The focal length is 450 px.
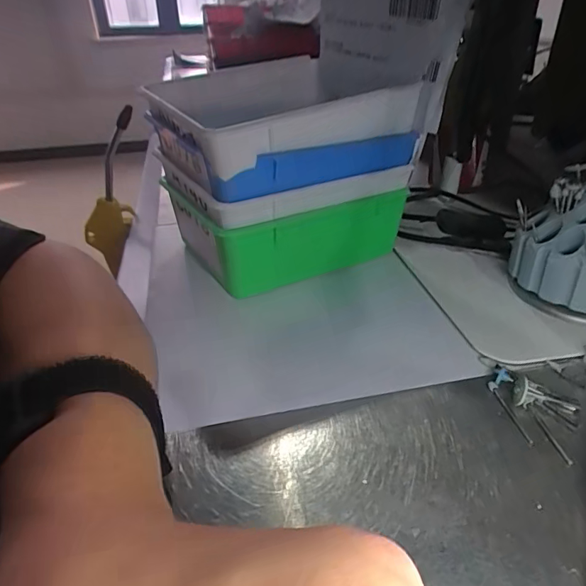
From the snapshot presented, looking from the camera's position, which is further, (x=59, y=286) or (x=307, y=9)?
(x=307, y=9)

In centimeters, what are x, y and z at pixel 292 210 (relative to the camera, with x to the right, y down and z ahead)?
(0.0, -5.8, 31.7)

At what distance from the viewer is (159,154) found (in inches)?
14.28

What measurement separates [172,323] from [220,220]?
0.169m

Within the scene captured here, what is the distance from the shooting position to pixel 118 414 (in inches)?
6.43

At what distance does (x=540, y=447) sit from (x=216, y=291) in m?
0.269

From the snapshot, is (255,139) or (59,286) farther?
(255,139)

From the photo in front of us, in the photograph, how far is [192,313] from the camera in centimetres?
42.5

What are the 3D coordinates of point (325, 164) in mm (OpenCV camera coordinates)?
(23, -88, 309)

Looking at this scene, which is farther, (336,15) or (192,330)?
(192,330)

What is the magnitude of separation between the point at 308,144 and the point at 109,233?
34.3 cm

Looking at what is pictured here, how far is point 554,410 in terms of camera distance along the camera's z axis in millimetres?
256

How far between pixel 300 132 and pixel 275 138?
0.057 ft

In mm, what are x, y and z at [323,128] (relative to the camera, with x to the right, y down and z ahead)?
(19, -106, 290)

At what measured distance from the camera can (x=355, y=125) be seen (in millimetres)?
303

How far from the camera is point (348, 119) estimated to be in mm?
299

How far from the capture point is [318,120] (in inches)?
11.25

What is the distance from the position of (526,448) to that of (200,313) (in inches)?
11.11

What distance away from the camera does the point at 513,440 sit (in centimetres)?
26.3

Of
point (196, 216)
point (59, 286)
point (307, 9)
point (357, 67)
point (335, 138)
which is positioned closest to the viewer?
point (59, 286)

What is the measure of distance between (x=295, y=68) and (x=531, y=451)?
1.215ft

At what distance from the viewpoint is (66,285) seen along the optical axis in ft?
0.774

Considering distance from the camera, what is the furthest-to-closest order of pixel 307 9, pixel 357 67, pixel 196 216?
pixel 307 9, pixel 357 67, pixel 196 216
